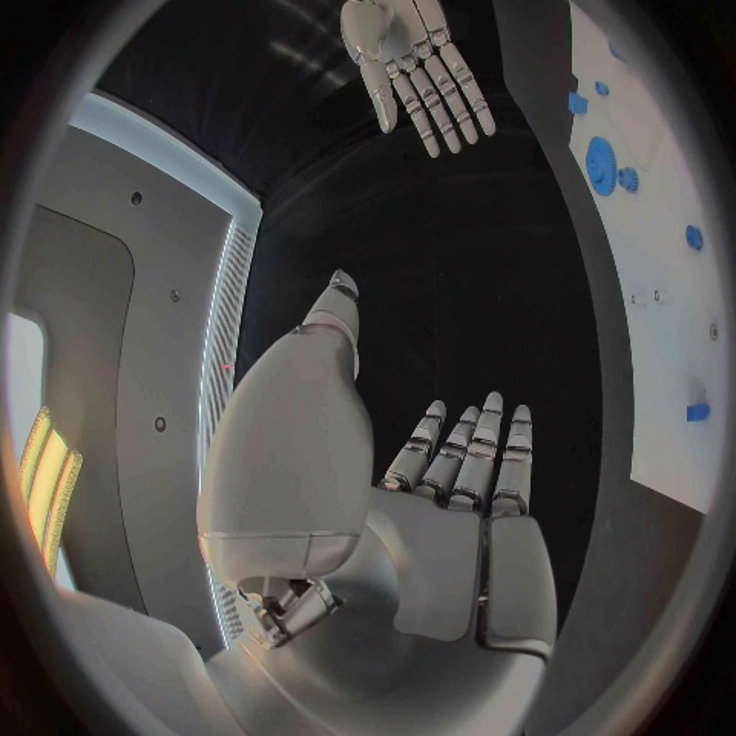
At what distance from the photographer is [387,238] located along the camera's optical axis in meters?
0.74

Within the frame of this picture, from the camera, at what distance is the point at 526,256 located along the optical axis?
0.48 metres

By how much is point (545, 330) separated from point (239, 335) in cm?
157.7

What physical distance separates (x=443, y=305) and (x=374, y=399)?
0.32 meters

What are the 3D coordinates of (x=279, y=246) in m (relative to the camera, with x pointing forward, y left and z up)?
(1.136, 0.574, 0.615)

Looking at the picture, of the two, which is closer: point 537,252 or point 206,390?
point 537,252

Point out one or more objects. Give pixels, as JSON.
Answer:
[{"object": "board", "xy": [667, 307]}]

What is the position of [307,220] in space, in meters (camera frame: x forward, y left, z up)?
(1.030, 0.365, 0.677)

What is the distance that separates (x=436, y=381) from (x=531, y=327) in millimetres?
303

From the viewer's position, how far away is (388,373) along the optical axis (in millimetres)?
669

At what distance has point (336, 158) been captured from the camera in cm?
100.5

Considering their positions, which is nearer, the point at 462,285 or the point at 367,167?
the point at 462,285

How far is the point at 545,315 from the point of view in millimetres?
449

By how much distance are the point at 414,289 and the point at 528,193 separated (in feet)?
1.62

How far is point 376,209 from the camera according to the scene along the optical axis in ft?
2.58

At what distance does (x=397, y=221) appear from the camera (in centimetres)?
72.3

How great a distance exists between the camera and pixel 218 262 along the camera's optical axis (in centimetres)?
114.9

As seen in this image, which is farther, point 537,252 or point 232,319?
point 232,319
